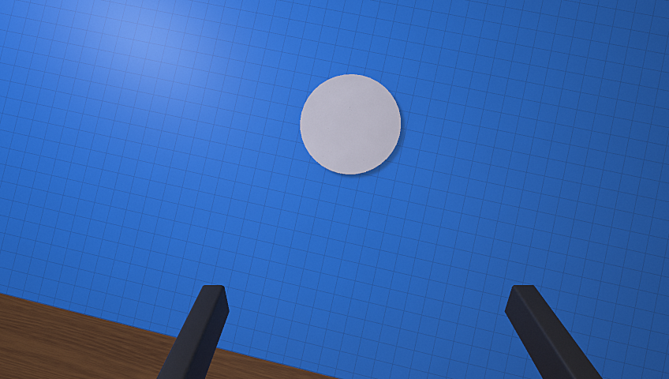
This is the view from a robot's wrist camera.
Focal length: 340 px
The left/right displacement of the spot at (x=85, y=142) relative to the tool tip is 10.1 inches to the left.
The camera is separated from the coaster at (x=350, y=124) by 12.4 inches.
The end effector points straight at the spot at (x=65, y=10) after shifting 11.1 inches to the left and 3.5 inches up.
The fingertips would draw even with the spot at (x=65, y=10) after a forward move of 11.7 inches.
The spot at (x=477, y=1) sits 12.6 inches from the gripper's fingertips.
